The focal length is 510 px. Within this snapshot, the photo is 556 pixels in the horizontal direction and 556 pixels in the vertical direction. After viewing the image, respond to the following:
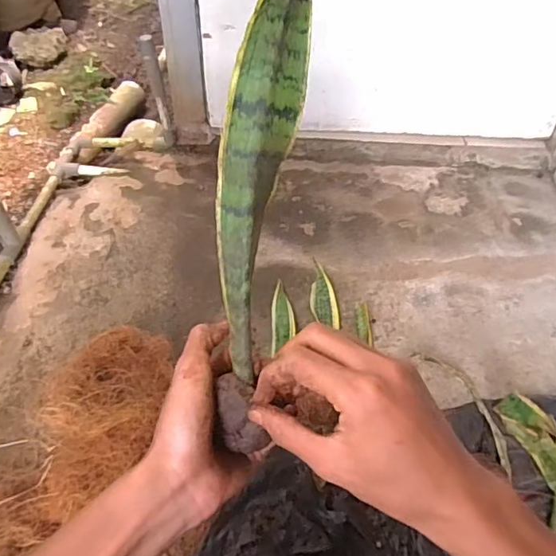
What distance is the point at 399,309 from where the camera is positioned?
0.955 metres

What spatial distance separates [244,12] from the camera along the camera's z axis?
0.988 meters

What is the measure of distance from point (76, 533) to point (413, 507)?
0.585 ft

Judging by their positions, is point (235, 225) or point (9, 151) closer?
point (235, 225)

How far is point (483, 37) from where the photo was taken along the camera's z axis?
1.099 m

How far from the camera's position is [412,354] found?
899 millimetres

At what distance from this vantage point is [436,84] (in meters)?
1.177

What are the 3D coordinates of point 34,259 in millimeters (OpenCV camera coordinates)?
(-481, -39, 1005)

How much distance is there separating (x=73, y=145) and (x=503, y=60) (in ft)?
3.408

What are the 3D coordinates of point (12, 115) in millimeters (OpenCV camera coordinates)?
(-712, -436, 1340)

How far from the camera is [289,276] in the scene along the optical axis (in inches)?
38.80

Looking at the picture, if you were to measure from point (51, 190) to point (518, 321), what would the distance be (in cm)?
100.3

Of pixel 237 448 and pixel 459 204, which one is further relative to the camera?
pixel 459 204

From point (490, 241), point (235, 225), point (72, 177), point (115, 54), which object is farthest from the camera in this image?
point (115, 54)

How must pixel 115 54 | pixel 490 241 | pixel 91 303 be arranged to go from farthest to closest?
pixel 115 54, pixel 490 241, pixel 91 303

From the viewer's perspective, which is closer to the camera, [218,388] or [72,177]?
[218,388]

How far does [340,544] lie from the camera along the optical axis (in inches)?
26.88

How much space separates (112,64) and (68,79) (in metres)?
0.268

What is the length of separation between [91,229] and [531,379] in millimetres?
880

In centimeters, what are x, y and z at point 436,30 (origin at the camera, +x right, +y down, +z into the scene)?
(34.6, -54.2, 110.4)

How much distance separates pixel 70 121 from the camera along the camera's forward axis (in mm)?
1352

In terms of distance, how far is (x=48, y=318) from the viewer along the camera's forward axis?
92.6 centimetres

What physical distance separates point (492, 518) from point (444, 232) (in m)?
0.880
